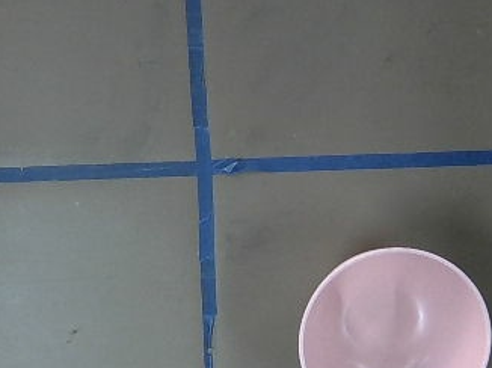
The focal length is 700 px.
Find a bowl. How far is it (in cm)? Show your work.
Position in the image: (396, 325)
Edges: (299, 340), (489, 340)
Apparent size = 489 − 299 = 190 px
True size ≈ 11.8 cm
Depth = focal length × true size / apparent size = 700 × 11.8 / 190 = 43.5 cm
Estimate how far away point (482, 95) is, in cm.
45.8
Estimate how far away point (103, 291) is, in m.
0.473
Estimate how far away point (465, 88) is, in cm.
45.7
